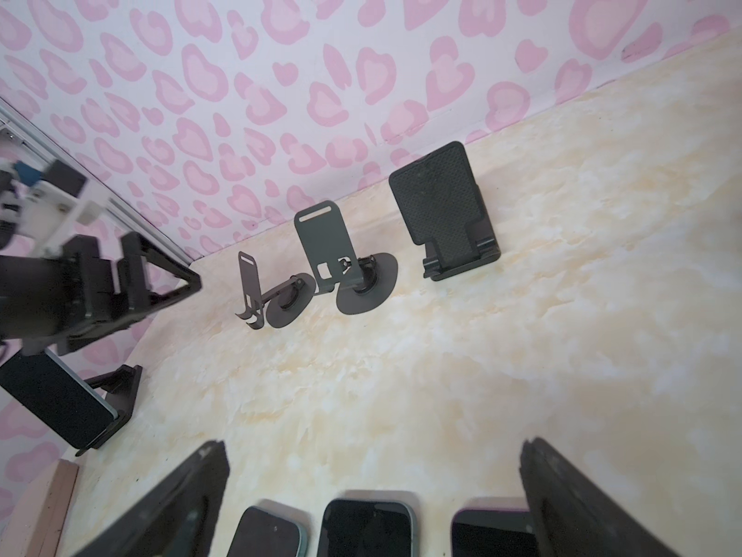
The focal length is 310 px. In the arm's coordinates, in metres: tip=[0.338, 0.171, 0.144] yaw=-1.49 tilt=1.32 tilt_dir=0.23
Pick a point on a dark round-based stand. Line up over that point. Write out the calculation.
Dark round-based stand: at (360, 298)
Spot straight below the gripper: (487, 533)
Gap right in the image ≈ -0.088 m
Gap up in the image ≈ 0.212 m
Image right, in the arm's axes = (cos(yaw), sin(yaw)) = (cos(-1.49), sin(-1.49)) = (0.081, -0.997)
Image up, in the arm's axes = (-sin(yaw), cos(yaw)) = (0.997, 0.081)
Move = gap right × image right + gap up × image up = -0.088 × (0.081, -0.997) + 0.212 × (0.997, 0.081) = (0.204, 0.105) m
Goal = tip + move = (0.338, 0.171) + (0.204, 0.105) = (0.542, 0.276) m
Distance to move = √(0.204² + 0.105²) = 0.229 m
Lined up before moving (within 0.02 m)? 0.229 ≥ 0.02, so no
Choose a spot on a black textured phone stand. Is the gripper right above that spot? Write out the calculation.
Black textured phone stand: at (437, 194)
Spot straight below the gripper: (487, 533)
Gap right in the image ≈ 0.035 m (measured parallel to the ground, though from here the point appears left of the landing spot)
Gap up in the image ≈ 0.213 m
Image right, in the arm's axes = (cos(yaw), sin(yaw)) = (cos(-1.49), sin(-1.49)) = (0.081, -0.997)
Image up, in the arm's axes = (-sin(yaw), cos(yaw)) = (0.997, 0.081)
Move = gap right × image right + gap up × image up = 0.035 × (0.081, -0.997) + 0.213 × (0.997, 0.081) = (0.215, -0.018) m
Goal = tip + move = (0.338, 0.171) + (0.215, -0.018) = (0.553, 0.153) m
Distance to move = √(0.215² + (-0.018)²) = 0.216 m
Lined up (within 0.02 m)? 0.216 ≥ 0.02, so no
